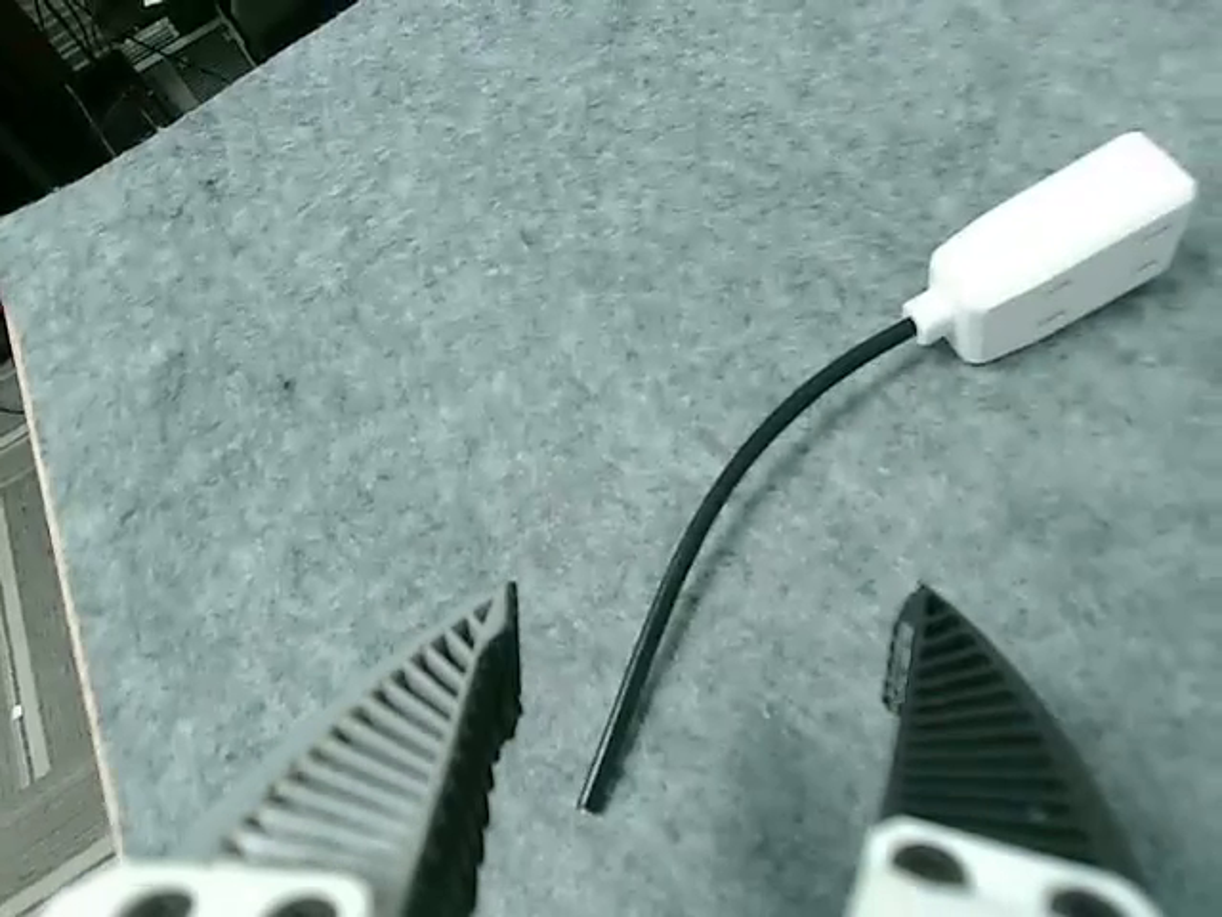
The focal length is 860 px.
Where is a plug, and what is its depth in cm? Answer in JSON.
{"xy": [1089, 234], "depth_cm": 17.7}
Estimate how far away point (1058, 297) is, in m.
0.185
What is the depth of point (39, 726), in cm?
104.8
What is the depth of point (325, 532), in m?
0.215
